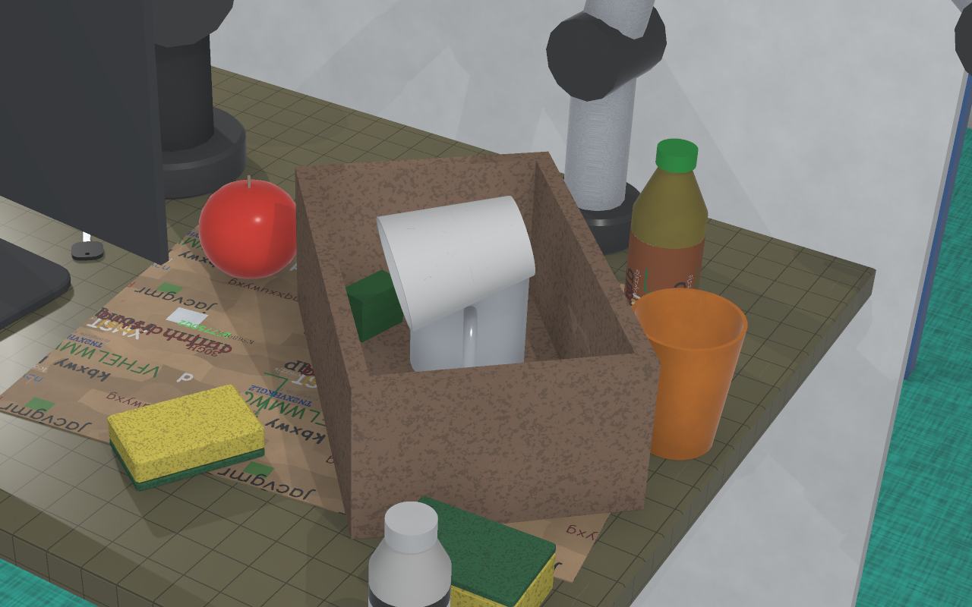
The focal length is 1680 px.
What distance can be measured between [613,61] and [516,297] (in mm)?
231

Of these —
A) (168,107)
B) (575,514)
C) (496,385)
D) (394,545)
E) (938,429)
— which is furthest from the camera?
(938,429)

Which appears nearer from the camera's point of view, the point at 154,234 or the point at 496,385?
the point at 496,385

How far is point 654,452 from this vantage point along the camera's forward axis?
1190 mm

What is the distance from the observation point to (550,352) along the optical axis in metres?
1.292

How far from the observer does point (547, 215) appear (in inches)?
50.61

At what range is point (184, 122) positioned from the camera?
1.472 meters

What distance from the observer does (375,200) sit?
4.260 ft

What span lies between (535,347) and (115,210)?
343 millimetres

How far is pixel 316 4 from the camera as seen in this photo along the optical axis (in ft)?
5.852

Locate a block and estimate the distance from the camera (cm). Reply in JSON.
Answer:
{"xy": [374, 305], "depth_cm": 128.5}

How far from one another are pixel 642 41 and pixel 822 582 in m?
0.704

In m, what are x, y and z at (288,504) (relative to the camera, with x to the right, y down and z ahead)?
(-0.133, 0.135, 1.129)

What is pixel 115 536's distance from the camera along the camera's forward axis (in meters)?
1.094

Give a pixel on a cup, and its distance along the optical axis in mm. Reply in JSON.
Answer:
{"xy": [690, 369], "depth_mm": 1134}

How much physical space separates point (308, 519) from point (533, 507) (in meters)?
0.150

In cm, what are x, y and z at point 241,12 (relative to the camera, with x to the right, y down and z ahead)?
(-26.9, -32.0, 184.3)

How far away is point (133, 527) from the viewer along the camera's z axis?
1102 mm

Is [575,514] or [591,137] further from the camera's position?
[591,137]
